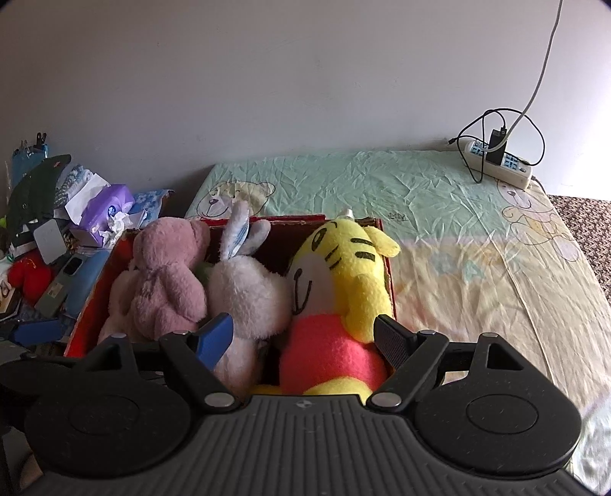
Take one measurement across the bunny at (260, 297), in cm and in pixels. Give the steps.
Real size ≈ 6.4 cm
Edge pixels: (208, 302), (290, 295)
Apparent size = sqrt((290 - 208)^2 + (302 - 295)^2) = 82 px
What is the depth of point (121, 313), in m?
0.218
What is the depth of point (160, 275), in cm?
20.4
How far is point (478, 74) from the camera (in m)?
0.450
